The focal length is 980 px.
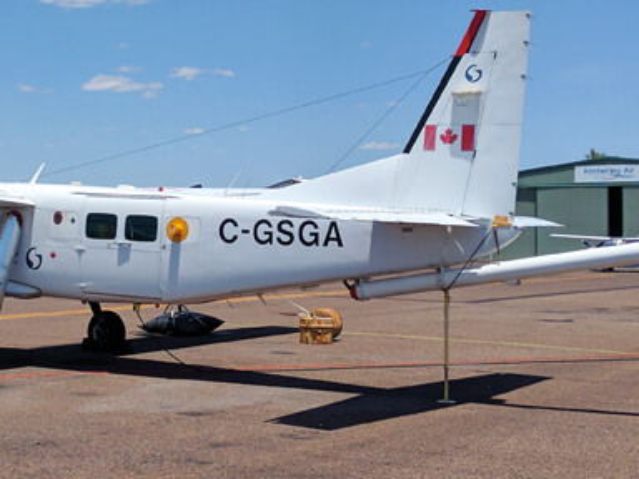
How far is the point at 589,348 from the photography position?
19204mm

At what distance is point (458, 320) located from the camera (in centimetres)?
2495

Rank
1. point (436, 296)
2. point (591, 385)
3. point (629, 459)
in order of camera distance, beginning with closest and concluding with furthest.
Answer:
point (629, 459)
point (591, 385)
point (436, 296)

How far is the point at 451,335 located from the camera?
21.2 meters

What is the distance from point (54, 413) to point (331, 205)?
4.74 meters

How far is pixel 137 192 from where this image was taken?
14.9 m

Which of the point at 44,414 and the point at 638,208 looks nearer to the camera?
the point at 44,414

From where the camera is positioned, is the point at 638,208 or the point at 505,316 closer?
the point at 505,316

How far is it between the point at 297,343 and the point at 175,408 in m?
7.47

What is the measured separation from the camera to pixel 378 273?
13.1 m

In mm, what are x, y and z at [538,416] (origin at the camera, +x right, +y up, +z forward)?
(2449, -2016, 11734)

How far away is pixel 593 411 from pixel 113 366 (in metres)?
7.17

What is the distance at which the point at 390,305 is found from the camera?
30.1m

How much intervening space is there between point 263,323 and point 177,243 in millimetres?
9367

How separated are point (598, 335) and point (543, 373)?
6590 mm

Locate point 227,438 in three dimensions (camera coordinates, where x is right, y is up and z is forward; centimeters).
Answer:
(-94, -202, 999)

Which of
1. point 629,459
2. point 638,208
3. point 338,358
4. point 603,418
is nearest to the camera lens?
point 629,459

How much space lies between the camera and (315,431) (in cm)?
1048

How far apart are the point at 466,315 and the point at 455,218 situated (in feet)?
46.2

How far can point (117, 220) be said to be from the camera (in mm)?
14485

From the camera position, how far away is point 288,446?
9677 mm

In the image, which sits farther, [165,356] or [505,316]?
[505,316]

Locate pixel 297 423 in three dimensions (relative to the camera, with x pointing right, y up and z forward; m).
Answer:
(-0.26, -2.02, 10.93)
